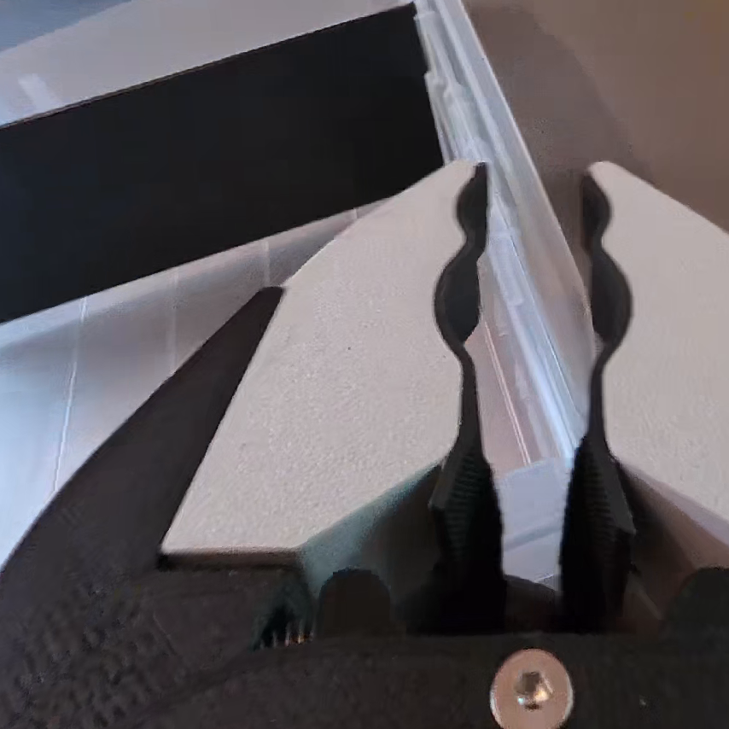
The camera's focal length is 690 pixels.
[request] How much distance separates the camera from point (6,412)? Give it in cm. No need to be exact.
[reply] 27 cm
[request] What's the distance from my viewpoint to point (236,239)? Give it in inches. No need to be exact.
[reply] 10 in
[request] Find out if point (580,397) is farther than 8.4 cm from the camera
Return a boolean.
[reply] true
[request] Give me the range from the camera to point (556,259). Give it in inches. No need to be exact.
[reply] 5 in
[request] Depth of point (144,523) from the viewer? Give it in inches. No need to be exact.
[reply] 3 in
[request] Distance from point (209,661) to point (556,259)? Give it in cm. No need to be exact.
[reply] 9 cm
